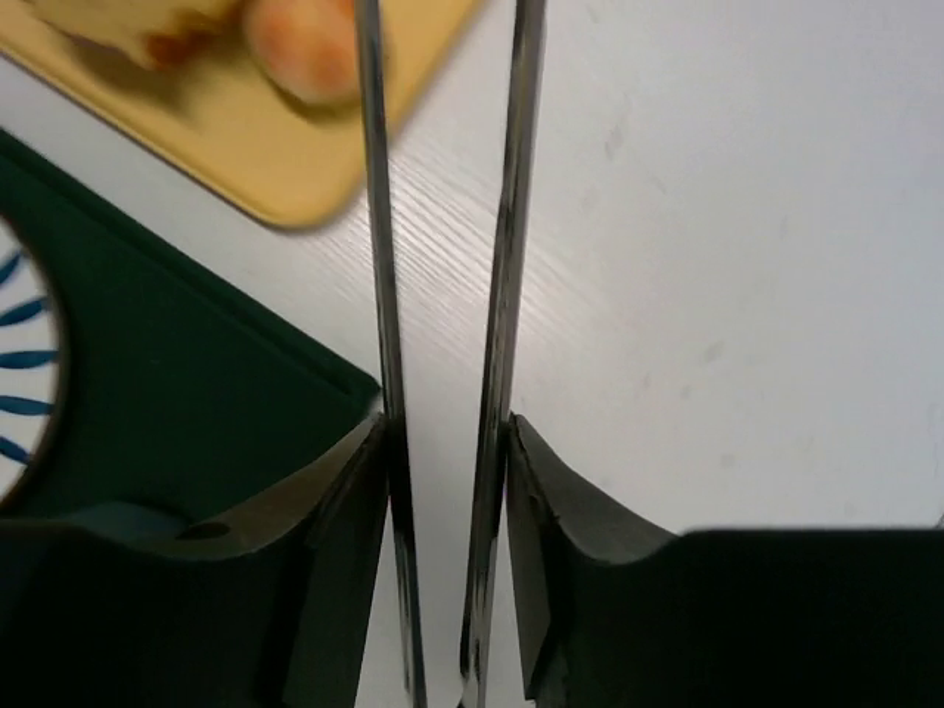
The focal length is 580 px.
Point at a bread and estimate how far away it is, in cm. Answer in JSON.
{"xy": [158, 33], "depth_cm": 25.6}
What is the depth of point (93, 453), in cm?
27.9
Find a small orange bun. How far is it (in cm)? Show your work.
Position in the image: (303, 40)
Edges: (251, 52), (357, 52)
Span in the image = 357 − 251 = 106 px
Physical span ≈ 5.1 cm
Distance from the camera = focal length × physical span / span in the image = 580 × 5.1 / 106 = 27.9 cm
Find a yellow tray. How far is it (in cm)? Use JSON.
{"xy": [214, 118], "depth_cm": 29.2}
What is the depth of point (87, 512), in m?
0.26
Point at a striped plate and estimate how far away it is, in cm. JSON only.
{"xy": [31, 328], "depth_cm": 27.5}
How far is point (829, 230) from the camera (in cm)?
31.4
